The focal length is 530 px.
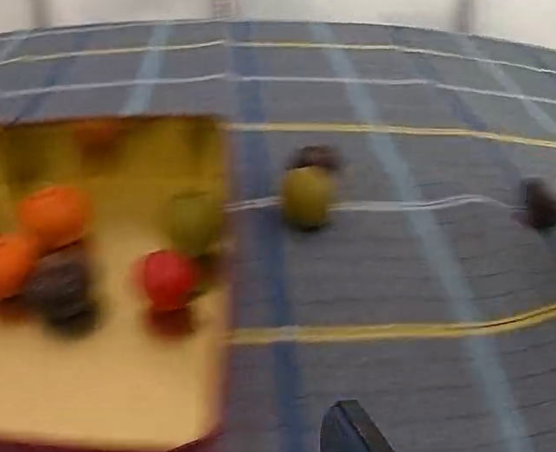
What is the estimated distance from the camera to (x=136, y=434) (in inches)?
8.33

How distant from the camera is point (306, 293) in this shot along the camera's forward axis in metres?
0.287

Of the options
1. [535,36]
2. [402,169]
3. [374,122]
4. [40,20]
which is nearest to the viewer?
[402,169]

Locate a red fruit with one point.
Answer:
(168, 277)

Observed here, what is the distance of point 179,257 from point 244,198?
0.322 feet

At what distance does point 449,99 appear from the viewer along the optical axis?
0.518 metres

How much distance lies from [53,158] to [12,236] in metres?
0.099

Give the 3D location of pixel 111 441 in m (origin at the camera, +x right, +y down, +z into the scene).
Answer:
(-0.069, 0.093, 0.207)

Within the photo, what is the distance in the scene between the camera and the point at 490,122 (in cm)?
48.3

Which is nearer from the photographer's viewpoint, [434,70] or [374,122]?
[374,122]

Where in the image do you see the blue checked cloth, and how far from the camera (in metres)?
[399, 383], 0.244 metres

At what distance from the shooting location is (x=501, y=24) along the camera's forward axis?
100.7 centimetres

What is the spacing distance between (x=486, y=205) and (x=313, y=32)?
39.0 cm

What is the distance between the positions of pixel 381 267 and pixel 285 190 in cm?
7.3

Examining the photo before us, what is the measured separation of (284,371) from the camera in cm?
24.5

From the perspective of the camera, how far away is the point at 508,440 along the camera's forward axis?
219 millimetres

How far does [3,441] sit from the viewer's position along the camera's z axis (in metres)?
0.148

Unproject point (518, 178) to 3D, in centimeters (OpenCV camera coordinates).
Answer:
(19.9, -4.0, 40.3)

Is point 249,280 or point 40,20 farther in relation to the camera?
point 40,20
